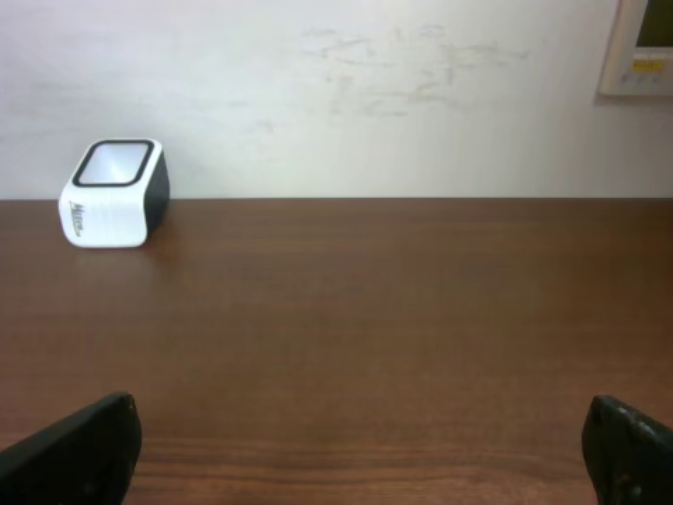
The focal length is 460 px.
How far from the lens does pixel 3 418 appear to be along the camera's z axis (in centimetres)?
31.0

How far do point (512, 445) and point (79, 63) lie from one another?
615 mm

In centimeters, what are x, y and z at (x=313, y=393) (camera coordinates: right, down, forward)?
(-1.6, 10.0, 32.3)

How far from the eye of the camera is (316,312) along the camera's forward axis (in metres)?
0.406

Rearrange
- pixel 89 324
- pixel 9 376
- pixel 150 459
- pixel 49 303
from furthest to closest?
pixel 49 303 > pixel 89 324 > pixel 9 376 > pixel 150 459

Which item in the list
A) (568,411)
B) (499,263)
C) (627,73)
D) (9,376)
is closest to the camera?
(568,411)

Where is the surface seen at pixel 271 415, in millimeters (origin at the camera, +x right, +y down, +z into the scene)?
(-43, 109, 307)

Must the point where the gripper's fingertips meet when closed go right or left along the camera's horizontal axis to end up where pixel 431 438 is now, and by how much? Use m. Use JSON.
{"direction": "right", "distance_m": 0.056}

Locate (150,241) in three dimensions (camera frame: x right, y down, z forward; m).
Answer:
(-0.210, -0.012, 0.526)

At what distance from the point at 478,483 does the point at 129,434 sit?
0.750ft

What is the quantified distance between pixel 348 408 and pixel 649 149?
56.6 cm

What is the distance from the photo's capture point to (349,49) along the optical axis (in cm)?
54.8

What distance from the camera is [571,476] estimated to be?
261 mm

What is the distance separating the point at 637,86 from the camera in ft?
1.803

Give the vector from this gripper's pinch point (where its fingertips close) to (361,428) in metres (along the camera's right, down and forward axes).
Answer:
(0.012, 0.080, 0.201)

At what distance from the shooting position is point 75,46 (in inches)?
21.68

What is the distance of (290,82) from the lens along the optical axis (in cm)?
56.8

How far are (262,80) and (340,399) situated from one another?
41.3cm

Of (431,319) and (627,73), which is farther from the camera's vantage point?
(627,73)

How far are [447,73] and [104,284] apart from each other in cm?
45.5

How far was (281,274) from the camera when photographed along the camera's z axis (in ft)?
1.514

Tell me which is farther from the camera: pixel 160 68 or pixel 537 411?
pixel 160 68

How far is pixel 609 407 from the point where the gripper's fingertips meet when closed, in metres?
0.049

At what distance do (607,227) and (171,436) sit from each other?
0.529m

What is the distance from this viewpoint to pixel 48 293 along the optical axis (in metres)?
0.439

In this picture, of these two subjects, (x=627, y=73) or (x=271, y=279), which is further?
(x=627, y=73)

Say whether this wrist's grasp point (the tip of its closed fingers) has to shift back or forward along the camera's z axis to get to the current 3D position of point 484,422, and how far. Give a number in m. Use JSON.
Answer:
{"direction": "forward", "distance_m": 0.201}
